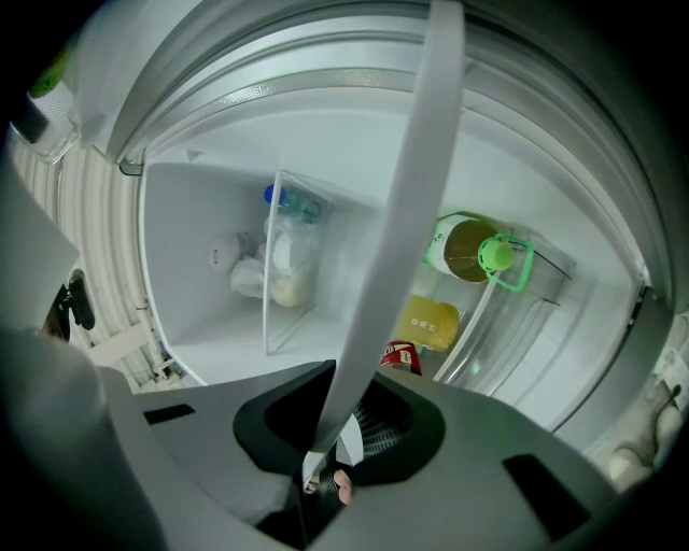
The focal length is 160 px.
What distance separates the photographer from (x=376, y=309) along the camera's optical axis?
53 millimetres

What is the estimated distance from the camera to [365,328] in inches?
2.14

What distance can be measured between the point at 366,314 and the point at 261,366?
15.74 inches

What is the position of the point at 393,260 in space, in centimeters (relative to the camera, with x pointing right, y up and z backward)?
(1.5, 0.6, -5.0)

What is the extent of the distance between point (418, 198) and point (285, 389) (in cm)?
9.3

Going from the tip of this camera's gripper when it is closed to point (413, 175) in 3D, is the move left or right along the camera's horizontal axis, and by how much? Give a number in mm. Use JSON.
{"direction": "right", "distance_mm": 29}

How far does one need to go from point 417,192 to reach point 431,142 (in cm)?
2.1

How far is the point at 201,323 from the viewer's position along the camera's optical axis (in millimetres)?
361

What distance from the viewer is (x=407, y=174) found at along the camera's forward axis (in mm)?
45

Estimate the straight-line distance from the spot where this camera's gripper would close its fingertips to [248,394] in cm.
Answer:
6.2

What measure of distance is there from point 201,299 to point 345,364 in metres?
0.481

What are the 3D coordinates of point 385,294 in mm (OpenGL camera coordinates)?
(13, -5, -52)

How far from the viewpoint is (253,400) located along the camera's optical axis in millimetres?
52

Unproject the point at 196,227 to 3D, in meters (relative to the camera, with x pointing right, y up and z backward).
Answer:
(-0.346, 0.121, -0.291)

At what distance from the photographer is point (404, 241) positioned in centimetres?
4.8

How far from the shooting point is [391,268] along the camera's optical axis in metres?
0.050

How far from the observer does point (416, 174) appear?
0.146ft

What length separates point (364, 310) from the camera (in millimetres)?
53
